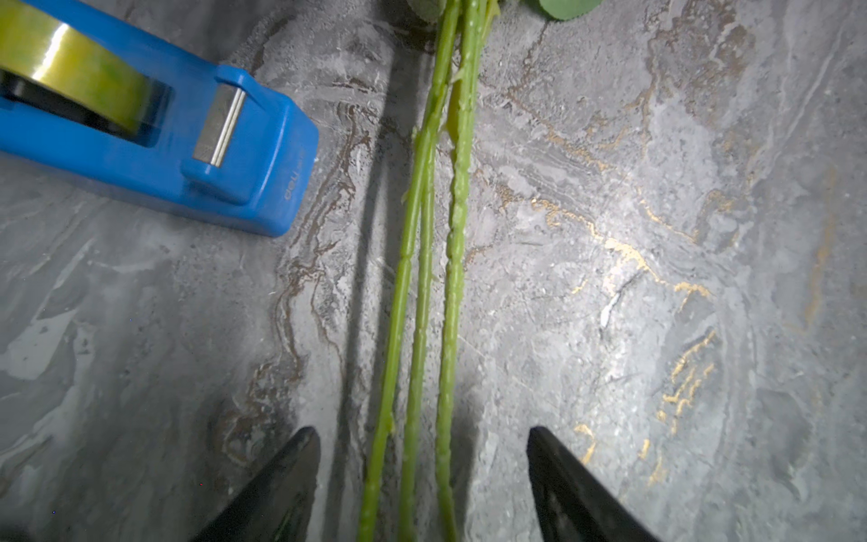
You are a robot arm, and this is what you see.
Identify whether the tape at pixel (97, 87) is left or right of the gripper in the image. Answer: left
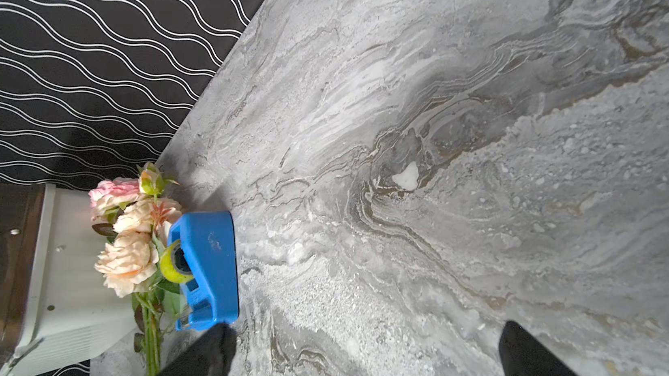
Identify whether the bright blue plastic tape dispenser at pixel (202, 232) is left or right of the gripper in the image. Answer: left
